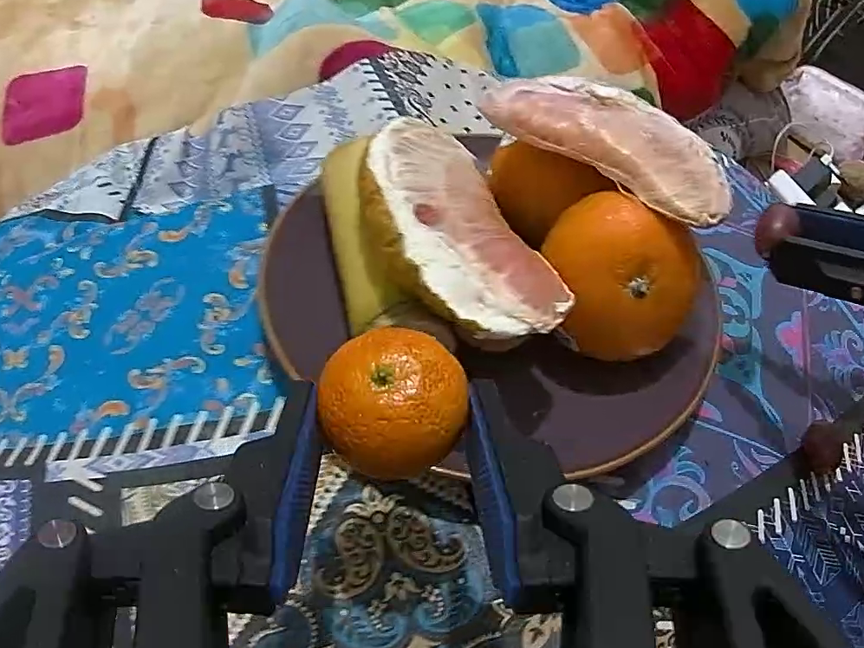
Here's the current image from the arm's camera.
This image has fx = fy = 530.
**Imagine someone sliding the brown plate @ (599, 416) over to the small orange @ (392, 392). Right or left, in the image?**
left

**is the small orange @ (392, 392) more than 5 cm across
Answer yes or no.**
no

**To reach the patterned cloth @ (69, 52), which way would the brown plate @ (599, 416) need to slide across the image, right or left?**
left

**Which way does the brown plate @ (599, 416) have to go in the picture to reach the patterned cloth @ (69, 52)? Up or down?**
up

